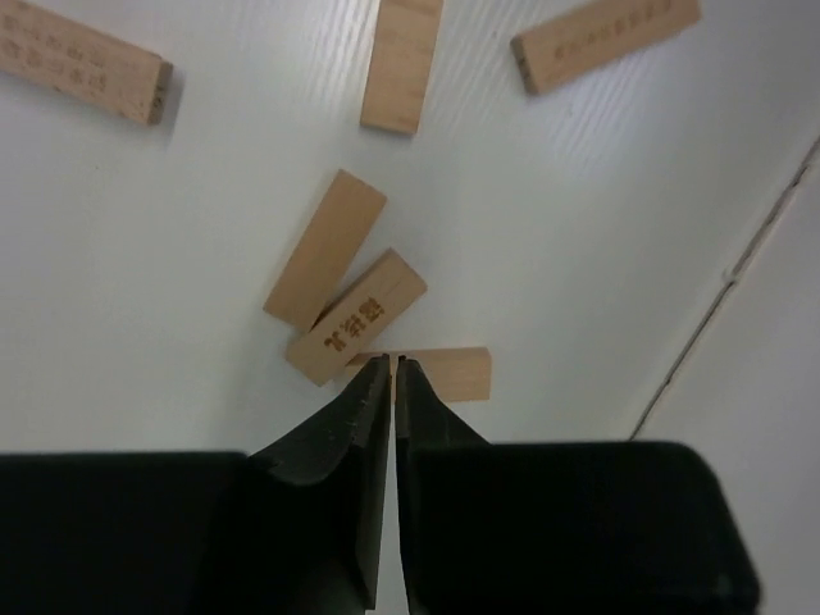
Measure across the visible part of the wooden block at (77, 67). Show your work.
Actual size ≈ 2.4 cm
Edges: (68, 92), (91, 30)
Size in pixels = √((91 − 68)² + (92 − 30)²) = 66 px
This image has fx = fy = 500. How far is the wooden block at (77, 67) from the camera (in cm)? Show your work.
Depth = focal length × actual size ÷ size in pixels = 500 × 2.4 ÷ 66 = 18.2 cm
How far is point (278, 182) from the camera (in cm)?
22.8
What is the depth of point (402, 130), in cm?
21.3
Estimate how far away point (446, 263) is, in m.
0.249
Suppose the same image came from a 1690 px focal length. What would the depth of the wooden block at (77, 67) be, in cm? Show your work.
Depth = focal length × actual size ÷ size in pixels = 1690 × 2.4 ÷ 66 = 61.5 cm
